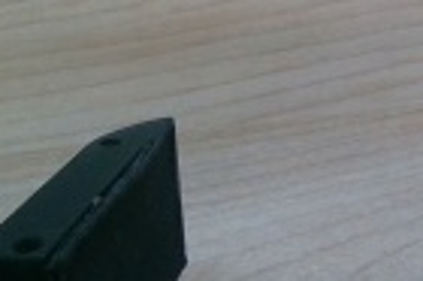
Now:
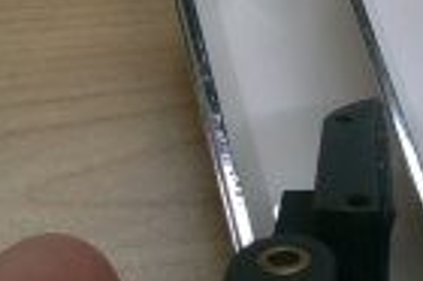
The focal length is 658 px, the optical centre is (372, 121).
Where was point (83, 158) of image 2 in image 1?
out of view
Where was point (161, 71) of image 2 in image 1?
out of view
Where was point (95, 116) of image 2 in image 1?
out of view
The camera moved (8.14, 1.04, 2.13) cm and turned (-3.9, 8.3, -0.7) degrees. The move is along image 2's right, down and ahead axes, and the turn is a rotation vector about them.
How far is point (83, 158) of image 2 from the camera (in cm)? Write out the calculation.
Match in image 1: out of view, so can't triangulate
Depth by eye ≈ 11.6 cm
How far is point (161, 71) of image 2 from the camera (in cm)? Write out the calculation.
Match in image 1: out of view, so can't triangulate
Depth by eye ≈ 12.8 cm
